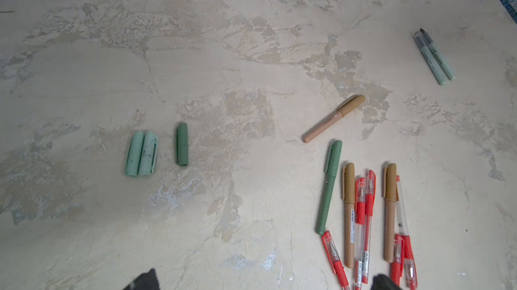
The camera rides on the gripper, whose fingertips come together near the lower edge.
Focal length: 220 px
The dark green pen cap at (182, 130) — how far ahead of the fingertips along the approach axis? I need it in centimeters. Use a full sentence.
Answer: Depth-wise, along the approach, the dark green pen cap at (182, 130) lies in front of the fingers by 23.5 cm.
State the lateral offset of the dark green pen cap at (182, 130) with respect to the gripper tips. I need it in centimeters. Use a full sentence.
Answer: Laterally, the dark green pen cap at (182, 130) lies away from the gripper tips by 10.9 cm to the left.
